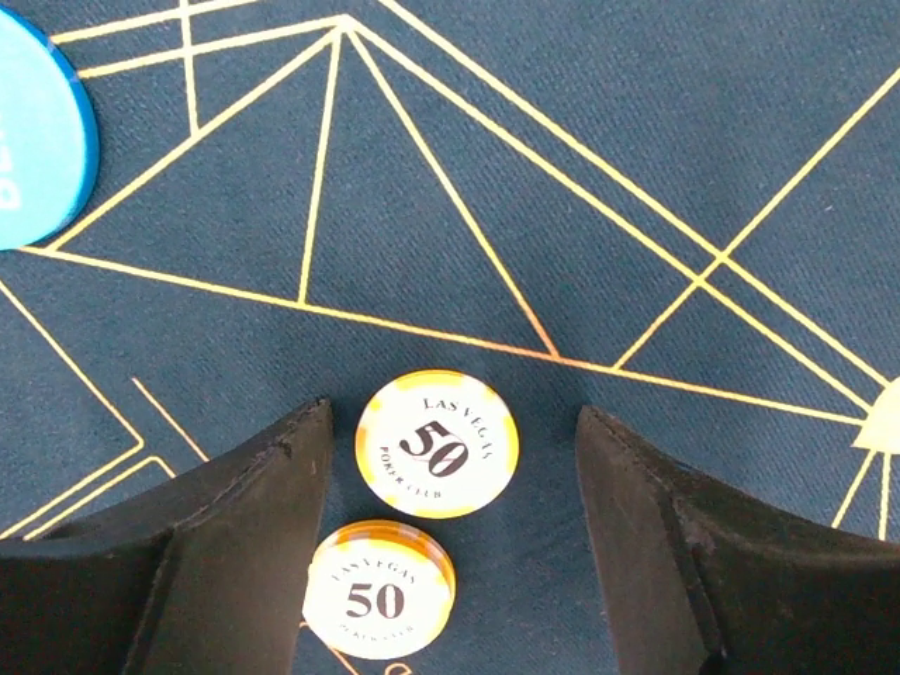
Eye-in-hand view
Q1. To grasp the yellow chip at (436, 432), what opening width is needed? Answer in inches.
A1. 1.5

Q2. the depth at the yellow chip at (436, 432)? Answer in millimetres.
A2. 143

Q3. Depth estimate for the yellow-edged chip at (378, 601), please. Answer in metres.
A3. 0.161

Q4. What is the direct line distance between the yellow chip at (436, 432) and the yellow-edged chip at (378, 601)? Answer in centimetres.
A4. 5.3

